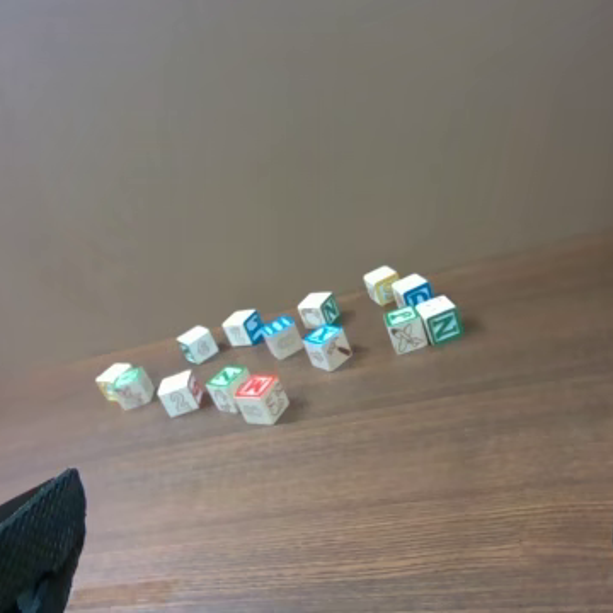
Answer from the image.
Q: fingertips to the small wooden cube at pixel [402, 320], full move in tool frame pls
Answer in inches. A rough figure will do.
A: 2 inches right, then 6 inches down, then 14 inches forward
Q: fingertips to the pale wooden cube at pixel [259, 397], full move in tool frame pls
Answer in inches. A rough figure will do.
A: 3 inches left, then 7 inches down, then 12 inches forward
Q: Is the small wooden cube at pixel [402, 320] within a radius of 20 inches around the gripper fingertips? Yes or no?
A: yes
